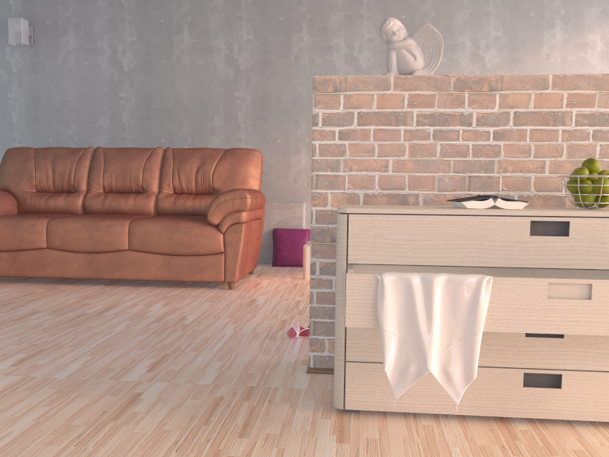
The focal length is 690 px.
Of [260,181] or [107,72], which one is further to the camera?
[107,72]

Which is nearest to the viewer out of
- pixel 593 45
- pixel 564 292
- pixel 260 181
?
pixel 564 292

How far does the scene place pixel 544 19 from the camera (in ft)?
19.3

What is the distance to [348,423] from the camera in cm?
196

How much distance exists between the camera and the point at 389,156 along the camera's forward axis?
7.96ft

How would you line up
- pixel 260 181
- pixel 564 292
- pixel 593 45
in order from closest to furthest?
pixel 564 292
pixel 260 181
pixel 593 45

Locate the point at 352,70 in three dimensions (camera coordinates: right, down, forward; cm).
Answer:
(41, -136, 602)

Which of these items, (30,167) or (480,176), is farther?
(30,167)

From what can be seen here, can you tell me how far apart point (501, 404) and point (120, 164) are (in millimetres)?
3880

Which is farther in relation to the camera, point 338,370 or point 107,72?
point 107,72

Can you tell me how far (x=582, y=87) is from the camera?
2.36 metres

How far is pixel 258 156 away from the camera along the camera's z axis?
5233 mm

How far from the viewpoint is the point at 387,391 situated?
6.61 feet

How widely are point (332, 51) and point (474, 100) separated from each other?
12.5ft

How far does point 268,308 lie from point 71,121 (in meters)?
3.41

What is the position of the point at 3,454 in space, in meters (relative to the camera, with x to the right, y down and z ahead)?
(-0.75, 0.56, 1.68)

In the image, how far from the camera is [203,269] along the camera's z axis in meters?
4.45

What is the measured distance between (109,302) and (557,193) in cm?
256

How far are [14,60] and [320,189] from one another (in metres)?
4.87

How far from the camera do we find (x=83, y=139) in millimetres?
6251

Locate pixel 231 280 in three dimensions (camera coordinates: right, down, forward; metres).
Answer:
(-0.47, 0.34, 4.44)

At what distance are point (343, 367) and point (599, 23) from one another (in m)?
4.93

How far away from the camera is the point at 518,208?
207cm
